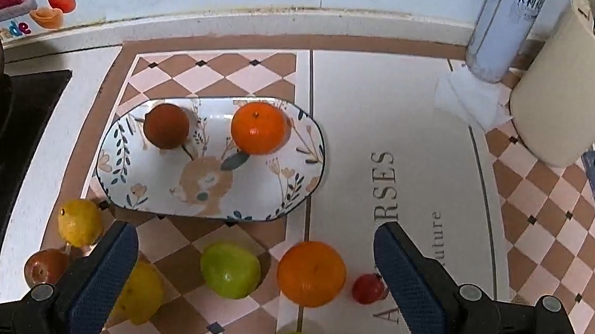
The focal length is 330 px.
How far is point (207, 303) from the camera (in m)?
0.305
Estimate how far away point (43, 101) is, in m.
0.494
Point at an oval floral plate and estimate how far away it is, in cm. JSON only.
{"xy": [131, 194], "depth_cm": 37.0}
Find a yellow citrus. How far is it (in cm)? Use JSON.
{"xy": [80, 222], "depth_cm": 31.8}
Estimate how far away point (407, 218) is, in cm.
32.9
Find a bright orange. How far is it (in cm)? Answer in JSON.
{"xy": [260, 127], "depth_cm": 35.2}
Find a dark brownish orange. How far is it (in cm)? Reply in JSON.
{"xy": [166, 126], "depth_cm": 37.0}
